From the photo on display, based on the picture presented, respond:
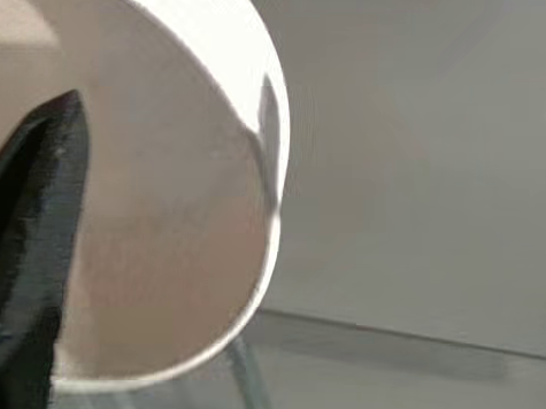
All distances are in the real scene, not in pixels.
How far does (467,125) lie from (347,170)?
0.063 metres

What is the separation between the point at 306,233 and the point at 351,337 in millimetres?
73

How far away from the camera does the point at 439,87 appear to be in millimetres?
284

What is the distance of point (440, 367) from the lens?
39.4 centimetres

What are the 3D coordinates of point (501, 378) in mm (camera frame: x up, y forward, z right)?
(-86, 378, 114)

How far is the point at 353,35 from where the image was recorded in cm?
28.7

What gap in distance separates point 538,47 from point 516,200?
0.071 m

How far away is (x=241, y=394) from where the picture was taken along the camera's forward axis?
1.663ft

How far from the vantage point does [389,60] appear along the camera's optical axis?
0.287 metres

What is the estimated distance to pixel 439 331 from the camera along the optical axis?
37.6 centimetres

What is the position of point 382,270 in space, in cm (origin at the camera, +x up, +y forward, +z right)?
(-3.1, 36.7, 5.3)

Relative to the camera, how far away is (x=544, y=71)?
261 millimetres

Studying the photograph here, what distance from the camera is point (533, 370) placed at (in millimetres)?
363

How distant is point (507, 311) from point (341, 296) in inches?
3.39

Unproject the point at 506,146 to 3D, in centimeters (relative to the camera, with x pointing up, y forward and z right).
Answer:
(2.3, 28.8, 9.0)

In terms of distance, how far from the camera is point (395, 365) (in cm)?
41.1
